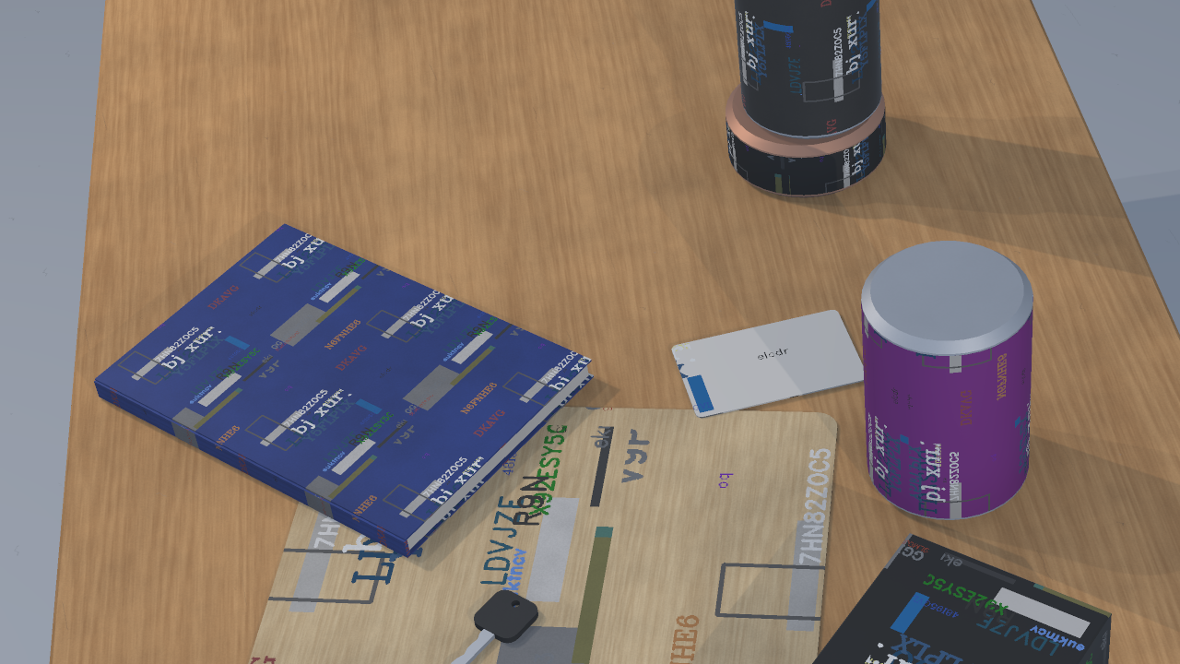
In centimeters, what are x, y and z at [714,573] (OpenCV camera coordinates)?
(5.6, 10.8, 106.9)

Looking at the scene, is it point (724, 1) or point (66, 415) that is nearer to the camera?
point (724, 1)

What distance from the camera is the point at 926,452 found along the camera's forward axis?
1.05m

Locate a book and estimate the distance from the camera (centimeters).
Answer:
(346, 385), 117.0 centimeters

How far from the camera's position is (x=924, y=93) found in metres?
1.32

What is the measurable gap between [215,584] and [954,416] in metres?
0.35

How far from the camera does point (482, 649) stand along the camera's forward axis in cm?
104.8

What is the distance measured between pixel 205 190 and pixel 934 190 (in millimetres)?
401

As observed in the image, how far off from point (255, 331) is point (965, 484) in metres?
0.37

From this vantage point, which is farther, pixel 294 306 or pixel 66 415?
pixel 66 415

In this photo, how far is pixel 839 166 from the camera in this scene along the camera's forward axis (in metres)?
1.25

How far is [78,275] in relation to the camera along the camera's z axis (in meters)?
2.46

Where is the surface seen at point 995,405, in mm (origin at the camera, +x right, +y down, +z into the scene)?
(176, 32, 1032)

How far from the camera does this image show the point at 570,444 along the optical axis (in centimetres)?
113.9

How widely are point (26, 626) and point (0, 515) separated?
0.15 meters

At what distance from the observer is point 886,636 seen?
3.231 ft

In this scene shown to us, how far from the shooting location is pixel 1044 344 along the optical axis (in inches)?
45.62

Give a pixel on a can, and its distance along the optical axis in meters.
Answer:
(947, 378), 1.016 meters

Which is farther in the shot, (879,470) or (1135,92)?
(1135,92)
